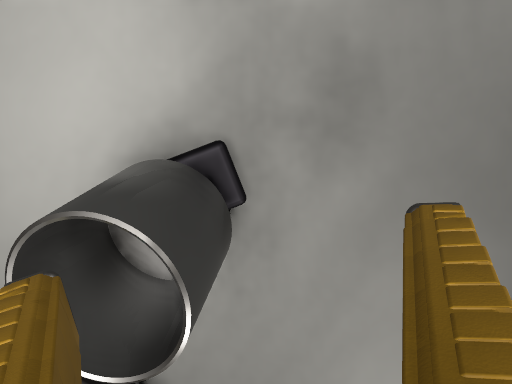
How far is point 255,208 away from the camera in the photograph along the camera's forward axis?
30.3cm

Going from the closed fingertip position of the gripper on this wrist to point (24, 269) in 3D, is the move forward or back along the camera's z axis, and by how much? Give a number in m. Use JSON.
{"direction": "forward", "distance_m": 0.053}

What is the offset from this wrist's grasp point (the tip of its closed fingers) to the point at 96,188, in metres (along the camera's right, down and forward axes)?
(-0.073, -0.031, 0.062)

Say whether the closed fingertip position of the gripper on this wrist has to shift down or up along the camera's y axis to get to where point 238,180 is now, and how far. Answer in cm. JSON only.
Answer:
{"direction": "up", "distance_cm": 3.6}

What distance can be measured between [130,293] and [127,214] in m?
0.103

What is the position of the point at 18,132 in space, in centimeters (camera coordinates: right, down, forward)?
(-14.8, -3.7, 28.5)

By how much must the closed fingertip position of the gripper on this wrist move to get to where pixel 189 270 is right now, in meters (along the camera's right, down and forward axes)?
(-0.023, 0.006, 0.038)

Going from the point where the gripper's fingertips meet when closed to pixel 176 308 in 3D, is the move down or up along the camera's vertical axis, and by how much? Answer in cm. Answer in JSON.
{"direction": "down", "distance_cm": 3.9}

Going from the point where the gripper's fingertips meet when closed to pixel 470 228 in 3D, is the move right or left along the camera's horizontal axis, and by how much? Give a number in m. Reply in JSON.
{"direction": "right", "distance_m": 0.068}

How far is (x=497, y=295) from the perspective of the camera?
0.312 feet

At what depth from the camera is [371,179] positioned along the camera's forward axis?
30.1cm

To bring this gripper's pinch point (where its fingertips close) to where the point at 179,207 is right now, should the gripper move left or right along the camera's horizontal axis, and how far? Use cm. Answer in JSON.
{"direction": "left", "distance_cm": 3.2}

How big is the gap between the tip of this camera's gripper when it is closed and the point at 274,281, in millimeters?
156

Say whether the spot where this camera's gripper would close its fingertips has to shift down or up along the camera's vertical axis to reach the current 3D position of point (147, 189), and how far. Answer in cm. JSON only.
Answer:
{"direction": "up", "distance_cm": 3.0}

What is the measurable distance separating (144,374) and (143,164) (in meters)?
0.115

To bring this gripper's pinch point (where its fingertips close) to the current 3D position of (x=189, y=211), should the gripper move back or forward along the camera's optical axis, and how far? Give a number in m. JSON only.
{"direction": "forward", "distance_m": 0.065}

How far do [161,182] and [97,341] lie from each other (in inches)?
3.57

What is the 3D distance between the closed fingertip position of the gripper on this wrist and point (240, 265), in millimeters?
149

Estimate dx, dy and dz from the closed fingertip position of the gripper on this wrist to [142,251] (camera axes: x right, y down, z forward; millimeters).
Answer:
(-68, 10, 133)

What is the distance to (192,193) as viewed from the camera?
9.74 inches
